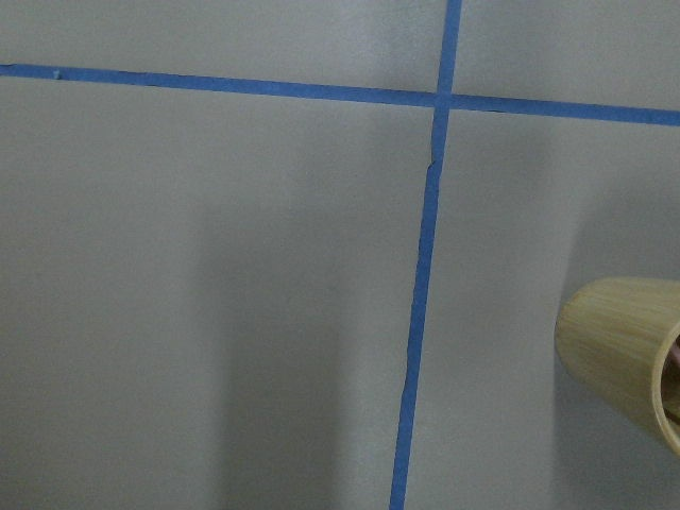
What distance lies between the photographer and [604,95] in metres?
0.332

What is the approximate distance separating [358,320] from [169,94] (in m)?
0.216

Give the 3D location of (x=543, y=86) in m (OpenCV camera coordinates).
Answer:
(0.138, -0.114, 0.335)

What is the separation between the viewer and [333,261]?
1.153ft

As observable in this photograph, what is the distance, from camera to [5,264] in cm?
37.6

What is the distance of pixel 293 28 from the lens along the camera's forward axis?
1.155 feet

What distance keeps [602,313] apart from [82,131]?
0.375 m

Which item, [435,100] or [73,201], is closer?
[435,100]

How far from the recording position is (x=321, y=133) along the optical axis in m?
0.351

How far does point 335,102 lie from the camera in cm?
35.0

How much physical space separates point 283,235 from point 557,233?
7.50 inches

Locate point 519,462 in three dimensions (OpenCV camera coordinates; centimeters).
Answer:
(12.3, 14.5, 34.0)

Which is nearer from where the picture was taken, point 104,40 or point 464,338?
point 464,338

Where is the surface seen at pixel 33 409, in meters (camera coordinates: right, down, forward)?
(-0.236, 0.120, 0.375)

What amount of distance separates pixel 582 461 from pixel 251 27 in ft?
1.261

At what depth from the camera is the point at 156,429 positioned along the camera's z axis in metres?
0.366

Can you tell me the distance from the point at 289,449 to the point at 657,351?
248 mm

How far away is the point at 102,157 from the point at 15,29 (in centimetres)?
12.3

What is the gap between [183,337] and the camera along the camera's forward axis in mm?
363

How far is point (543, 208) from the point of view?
1.104 feet
